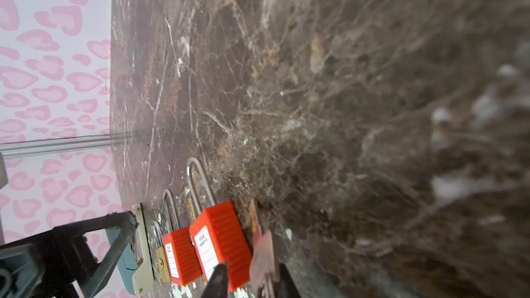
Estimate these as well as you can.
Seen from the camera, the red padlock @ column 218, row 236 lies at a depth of one hundred thirty-one millimetres.
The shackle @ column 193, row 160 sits one hundred thirteen millimetres from the gripper's fingertips.
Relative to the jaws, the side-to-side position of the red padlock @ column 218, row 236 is sixteen millimetres left.
